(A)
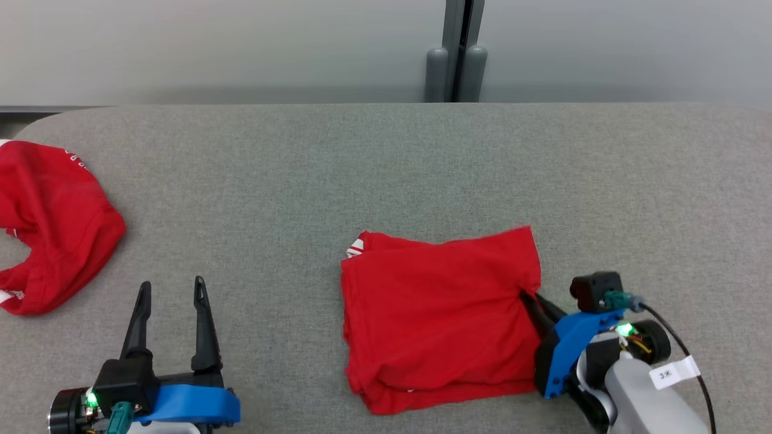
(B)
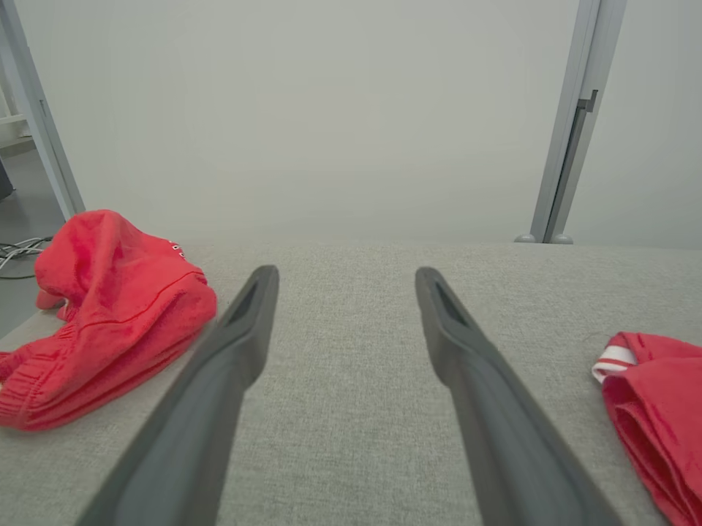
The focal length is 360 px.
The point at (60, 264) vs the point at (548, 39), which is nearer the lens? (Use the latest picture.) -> the point at (60, 264)
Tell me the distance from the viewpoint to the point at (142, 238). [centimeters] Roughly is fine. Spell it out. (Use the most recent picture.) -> thirty-eight centimetres
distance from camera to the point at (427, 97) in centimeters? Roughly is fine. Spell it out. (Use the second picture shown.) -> fifty-nine centimetres
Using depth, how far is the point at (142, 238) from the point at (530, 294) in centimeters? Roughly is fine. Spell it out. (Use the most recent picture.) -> thirty-nine centimetres
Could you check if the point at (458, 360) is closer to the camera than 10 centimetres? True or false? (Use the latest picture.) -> true
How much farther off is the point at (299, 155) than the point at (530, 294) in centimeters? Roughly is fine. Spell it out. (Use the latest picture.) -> thirty-seven centimetres
